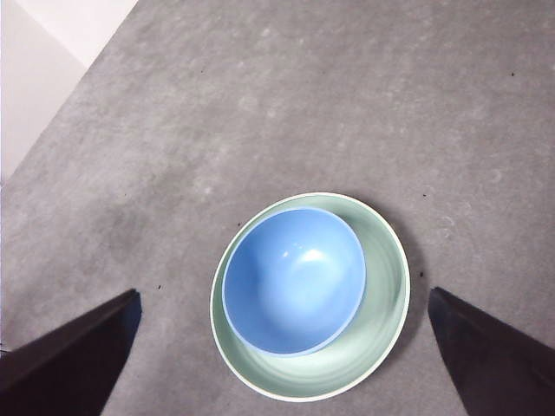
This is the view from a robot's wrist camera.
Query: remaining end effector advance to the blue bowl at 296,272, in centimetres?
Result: It's 24.7 centimetres.
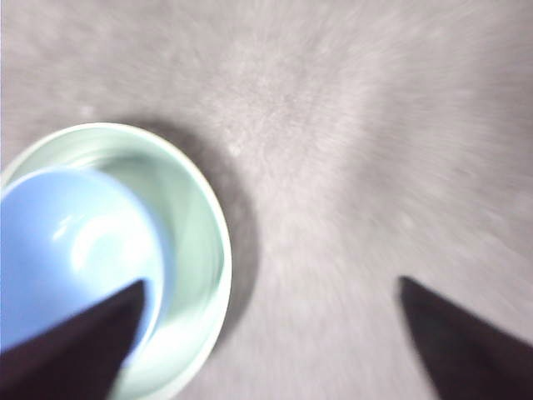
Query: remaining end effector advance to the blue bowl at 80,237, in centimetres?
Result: It's 13.5 centimetres.
